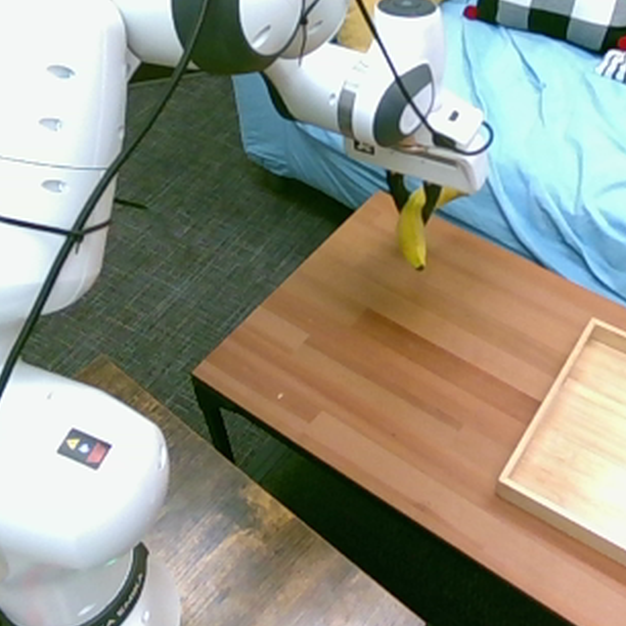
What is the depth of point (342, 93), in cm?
90.1
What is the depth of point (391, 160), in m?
1.105
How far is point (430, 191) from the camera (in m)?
1.122
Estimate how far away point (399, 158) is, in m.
1.094
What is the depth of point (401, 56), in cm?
89.8
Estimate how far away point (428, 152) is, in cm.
106.4
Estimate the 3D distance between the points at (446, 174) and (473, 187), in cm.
3.8
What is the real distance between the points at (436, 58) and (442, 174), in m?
0.181
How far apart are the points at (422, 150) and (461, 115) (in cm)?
7.5
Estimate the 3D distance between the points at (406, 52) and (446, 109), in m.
0.138
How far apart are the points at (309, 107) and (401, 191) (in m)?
0.269
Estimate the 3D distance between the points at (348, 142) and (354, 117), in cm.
21.7
